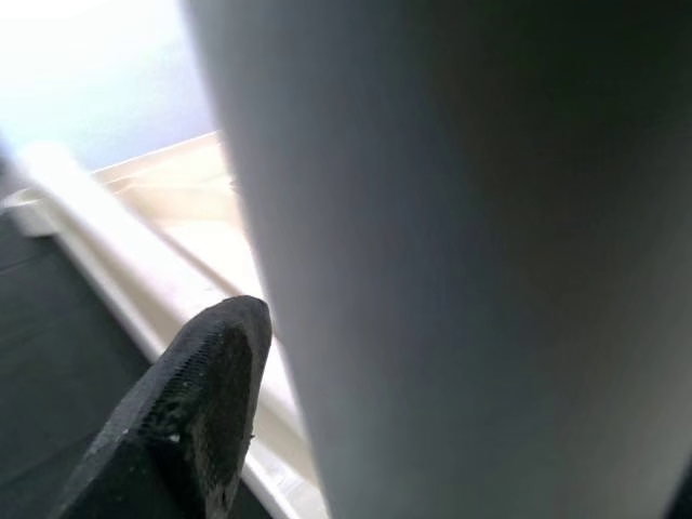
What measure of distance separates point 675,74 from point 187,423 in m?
0.094

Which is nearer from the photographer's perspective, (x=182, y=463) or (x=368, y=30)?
(x=182, y=463)

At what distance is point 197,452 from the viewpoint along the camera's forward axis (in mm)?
62

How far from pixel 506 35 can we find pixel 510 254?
0.035 meters

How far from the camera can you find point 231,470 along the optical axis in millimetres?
74

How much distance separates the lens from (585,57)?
2.43 inches

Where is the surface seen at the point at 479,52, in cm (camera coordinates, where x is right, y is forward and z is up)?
(2.2, 7.1, 3.3)

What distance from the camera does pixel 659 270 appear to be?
2.69 inches

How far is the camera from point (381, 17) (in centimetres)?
8.4

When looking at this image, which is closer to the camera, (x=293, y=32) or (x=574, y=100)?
(x=574, y=100)

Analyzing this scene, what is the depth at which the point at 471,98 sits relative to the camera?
73 mm

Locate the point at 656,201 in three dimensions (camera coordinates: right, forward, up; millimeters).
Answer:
(46, 64, 8)

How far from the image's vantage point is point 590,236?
68mm

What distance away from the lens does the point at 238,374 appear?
6.8 cm

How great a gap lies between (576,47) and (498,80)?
0.038 feet
